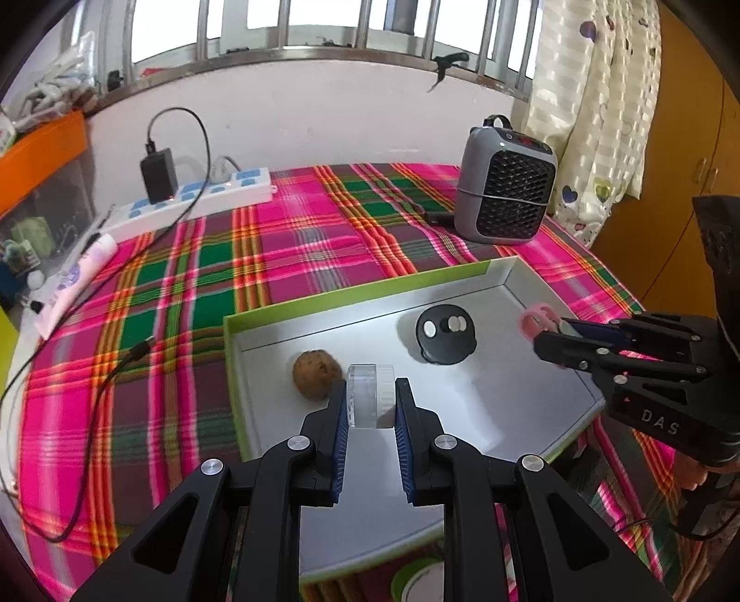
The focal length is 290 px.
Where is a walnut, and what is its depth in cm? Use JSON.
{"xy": [313, 374], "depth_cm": 15.0}
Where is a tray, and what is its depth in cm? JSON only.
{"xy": [467, 273], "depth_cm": 21.7}
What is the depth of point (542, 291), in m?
0.210
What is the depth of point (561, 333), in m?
0.140
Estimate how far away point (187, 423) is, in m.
0.139
